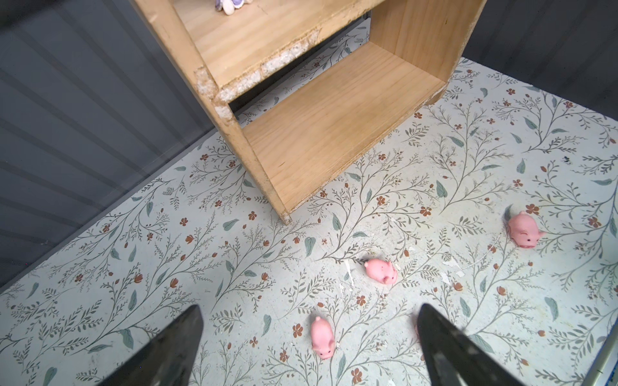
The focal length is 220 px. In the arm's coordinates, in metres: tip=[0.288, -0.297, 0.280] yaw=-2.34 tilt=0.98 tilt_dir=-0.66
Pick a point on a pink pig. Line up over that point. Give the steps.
Pink pig: pixel (323, 338)
Spot straight below the gripper: (335, 321)
Error right in the image ≈ -0.018 m
Error up in the image ≈ -0.019 m
Image right, in the arm's axes = (cos(yaw), sin(yaw)) = (cos(-2.34), sin(-2.34)) = (-0.696, -0.718)
Image up, in the arm's axes = (-sin(yaw), cos(yaw)) = (0.718, -0.696)
Move = error right × image right + error up × image up = -0.018 × (-0.696, -0.718) + (-0.019) × (0.718, -0.696) = (-0.001, 0.026) m
Goal = tip + move = (0.288, -0.297) + (-0.001, 0.026) = (0.287, -0.271) m
Distance to move = √((-0.001)² + 0.026²) = 0.026 m
Lined up before the move (within 0.02 m)? 0.026 ≥ 0.02, so no
